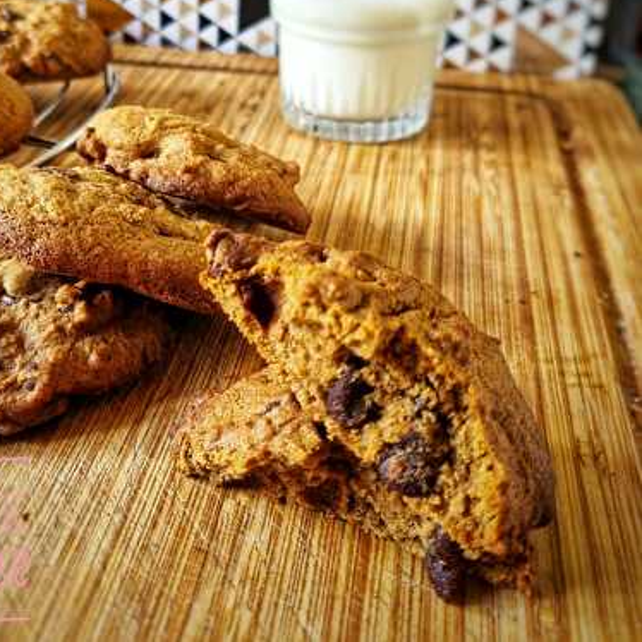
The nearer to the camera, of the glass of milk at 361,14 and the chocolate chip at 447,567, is the chocolate chip.
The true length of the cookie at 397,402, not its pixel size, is 3.4 inches.
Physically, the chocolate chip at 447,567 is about 0.6 inches in length.
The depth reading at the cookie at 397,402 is 9.3 inches.
